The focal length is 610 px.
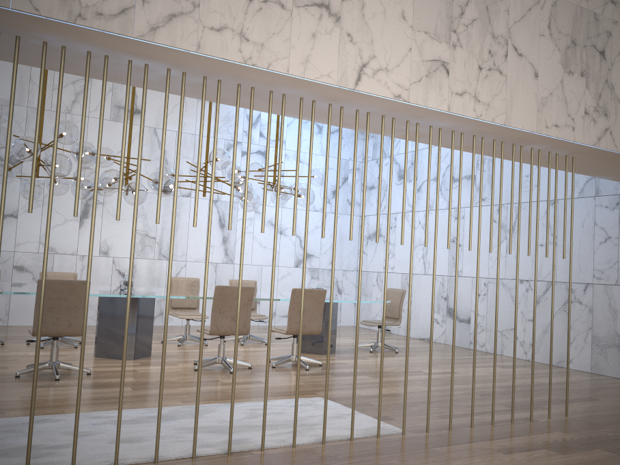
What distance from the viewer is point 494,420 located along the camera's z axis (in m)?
5.30

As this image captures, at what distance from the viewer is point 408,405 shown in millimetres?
5724

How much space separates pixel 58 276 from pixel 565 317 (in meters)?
7.38

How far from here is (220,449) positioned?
158 inches

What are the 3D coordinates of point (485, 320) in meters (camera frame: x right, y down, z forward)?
(2.98, 1.50, 10.27)

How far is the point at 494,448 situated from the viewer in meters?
4.45

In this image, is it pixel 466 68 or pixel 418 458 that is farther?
pixel 466 68

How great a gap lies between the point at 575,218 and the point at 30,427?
309 inches

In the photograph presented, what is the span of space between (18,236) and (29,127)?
189 centimetres

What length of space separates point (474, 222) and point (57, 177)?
693 centimetres

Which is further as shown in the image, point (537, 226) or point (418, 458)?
point (537, 226)

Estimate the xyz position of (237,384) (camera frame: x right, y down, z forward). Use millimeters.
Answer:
(-746, 1579, 6306)

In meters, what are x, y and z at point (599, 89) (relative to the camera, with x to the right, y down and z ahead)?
(2.68, -1.32, 5.55)

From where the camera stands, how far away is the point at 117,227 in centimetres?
1120

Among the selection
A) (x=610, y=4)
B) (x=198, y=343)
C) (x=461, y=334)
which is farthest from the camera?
(x=461, y=334)

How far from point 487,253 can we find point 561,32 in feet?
18.2

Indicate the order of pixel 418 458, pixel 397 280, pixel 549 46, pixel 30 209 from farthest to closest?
pixel 397 280
pixel 549 46
pixel 418 458
pixel 30 209

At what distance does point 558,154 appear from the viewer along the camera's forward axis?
5935mm

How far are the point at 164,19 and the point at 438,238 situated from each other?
8.68 metres

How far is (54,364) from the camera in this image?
6277 mm

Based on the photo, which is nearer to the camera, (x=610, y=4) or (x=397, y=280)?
(x=610, y=4)

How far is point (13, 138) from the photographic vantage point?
10.4 metres

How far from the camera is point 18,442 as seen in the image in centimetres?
393
